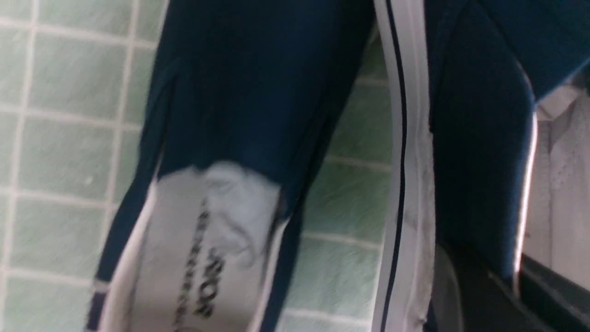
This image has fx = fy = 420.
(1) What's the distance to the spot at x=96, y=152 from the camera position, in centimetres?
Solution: 21.3 cm
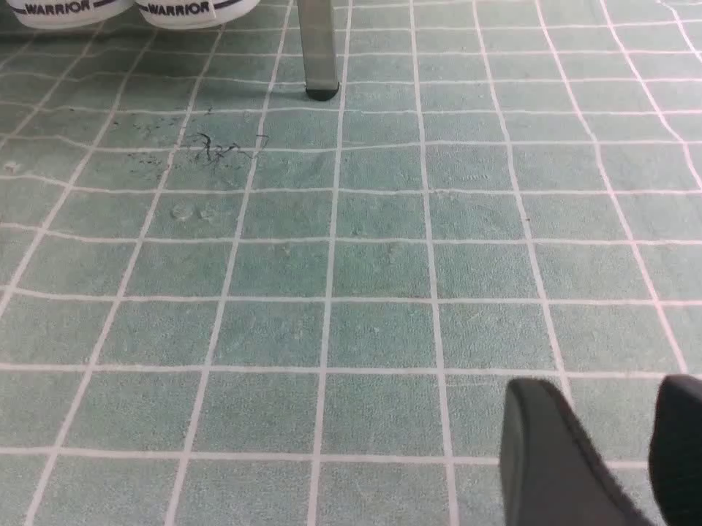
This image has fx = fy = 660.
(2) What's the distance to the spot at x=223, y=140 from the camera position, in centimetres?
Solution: 39.4 cm
